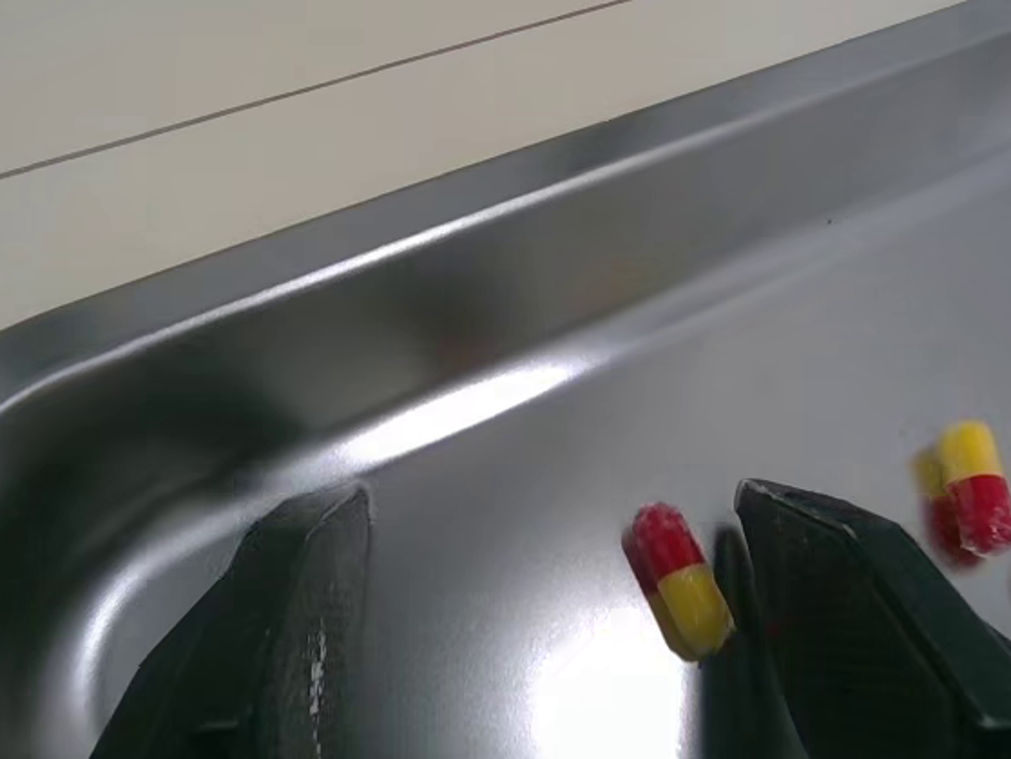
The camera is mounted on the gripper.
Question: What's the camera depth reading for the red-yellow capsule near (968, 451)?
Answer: About 11.5 centimetres

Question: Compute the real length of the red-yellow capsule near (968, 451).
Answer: About 2.3 centimetres

